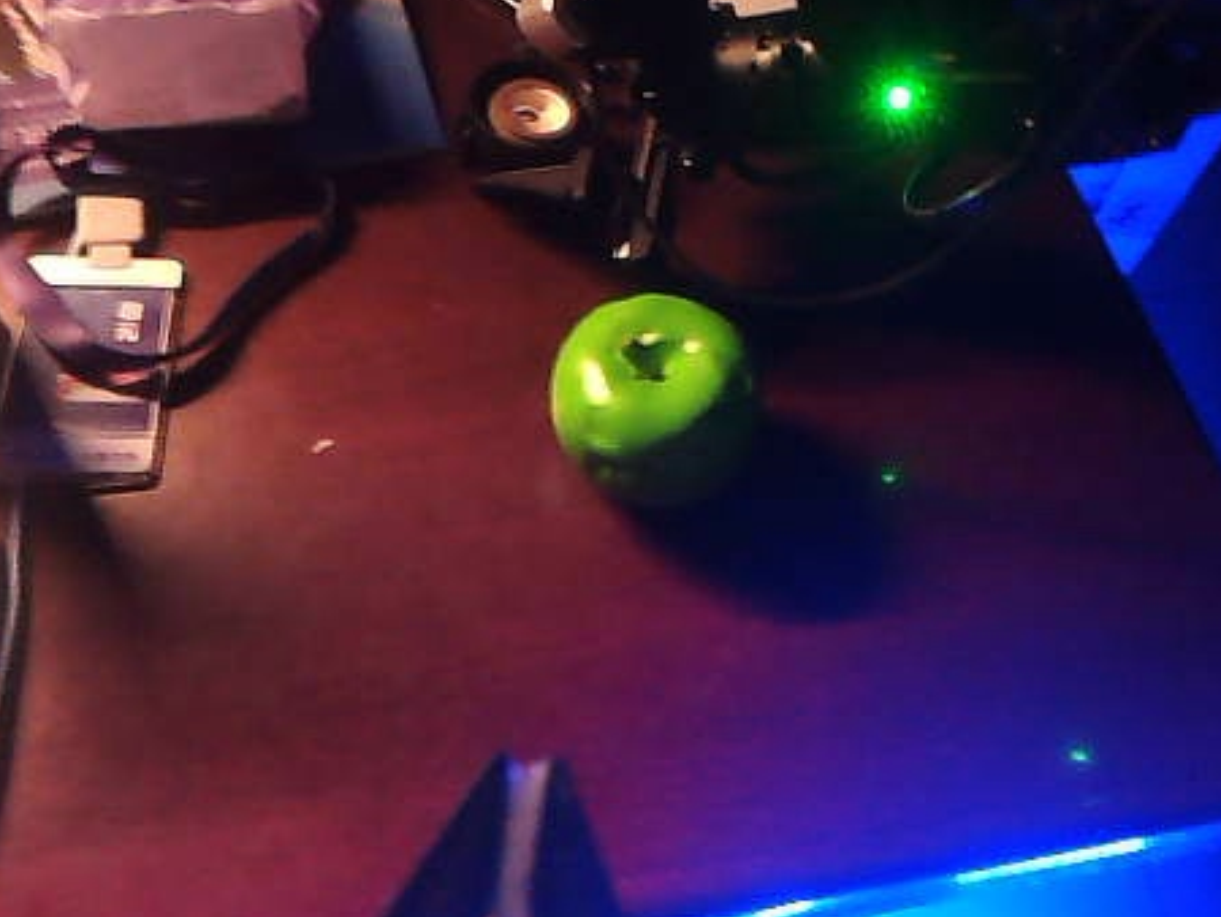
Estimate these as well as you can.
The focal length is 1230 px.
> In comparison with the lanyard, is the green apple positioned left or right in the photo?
right
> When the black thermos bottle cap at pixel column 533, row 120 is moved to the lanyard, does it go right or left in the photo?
left
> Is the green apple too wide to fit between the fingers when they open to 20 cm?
No.
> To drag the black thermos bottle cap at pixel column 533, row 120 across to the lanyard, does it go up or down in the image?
down
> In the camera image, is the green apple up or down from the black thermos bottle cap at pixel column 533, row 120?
down
